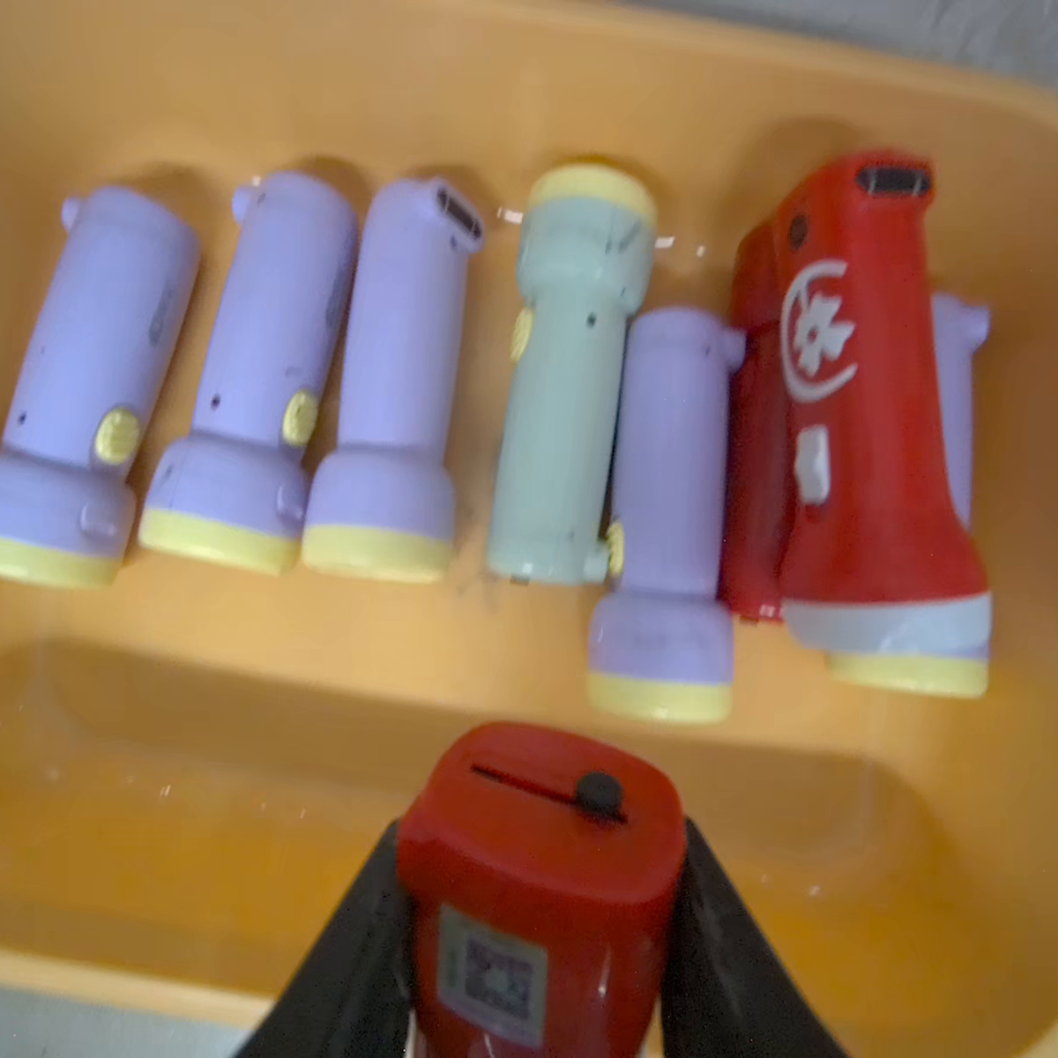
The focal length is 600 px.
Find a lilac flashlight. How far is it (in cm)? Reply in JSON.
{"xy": [46, 504], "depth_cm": 17.9}
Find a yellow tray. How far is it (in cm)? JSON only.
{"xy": [81, 795], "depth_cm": 19.7}
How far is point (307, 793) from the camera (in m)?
0.211
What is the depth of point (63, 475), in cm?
18.3
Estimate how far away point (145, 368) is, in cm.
19.9
